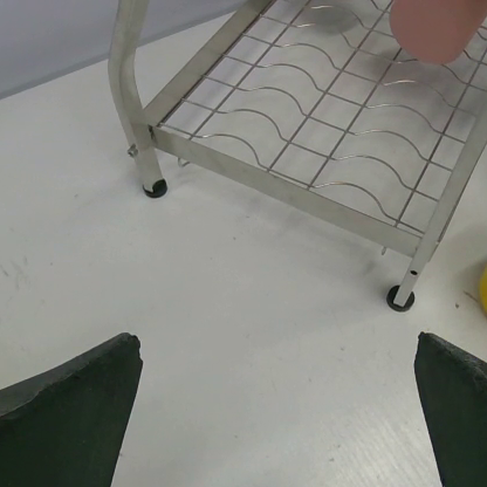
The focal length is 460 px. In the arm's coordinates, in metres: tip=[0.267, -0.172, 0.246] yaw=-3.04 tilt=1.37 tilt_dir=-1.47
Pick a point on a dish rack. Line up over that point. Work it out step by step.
Dish rack: pixel (303, 104)
Going straight down, the gripper lands at: (277, 451)
Error right in the picture ≈ 0.024 m
Error up in the picture ≈ 0.368 m
Picture right, in the arm's axes = (cos(yaw), sin(yaw)) = (cos(-3.04), sin(-3.04)) = (-0.995, -0.101)
Picture up, in the arm's axes = (-sin(yaw), cos(yaw)) = (0.101, -0.995)
Move = error right × picture right + error up × picture up = 0.024 × (-0.995, -0.101) + 0.368 × (0.101, -0.995) = (0.013, -0.369) m
Target = tip + move = (0.267, -0.172) + (0.013, -0.369) = (0.280, -0.541) m
Length of the move = √(0.013² + (-0.369)²) = 0.369 m
Lined up before the move (within 0.02 m)? 0.369 ≥ 0.02, so no
